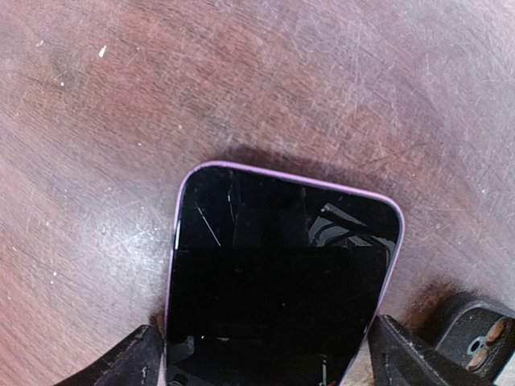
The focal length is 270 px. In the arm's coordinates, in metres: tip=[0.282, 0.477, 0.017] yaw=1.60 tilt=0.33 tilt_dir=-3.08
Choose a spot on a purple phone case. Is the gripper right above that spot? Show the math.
Purple phone case: at (222, 164)
Spot straight below the gripper: (265, 337)
Error right in the picture: about -0.012 m
Error up in the picture: about 0.063 m
Picture right, in the arm's axes = (cos(yaw), sin(yaw)) = (cos(1.60), sin(1.60)) = (-0.029, 1.000)
Picture up, in the arm's axes = (-sin(yaw), cos(yaw)) = (-1.000, -0.029)
Move = error right * picture right + error up * picture up = -0.012 * (-0.029, 1.000) + 0.063 * (-1.000, -0.029) = (-0.063, -0.014) m
Target = tip + move = (0.282, 0.477) + (-0.063, -0.014) = (0.219, 0.463) m
Distance to move = sqrt((-0.063)^2 + (-0.014)^2) = 0.065 m
Lined up (within 0.02 m)? 0.065 >= 0.02, so no
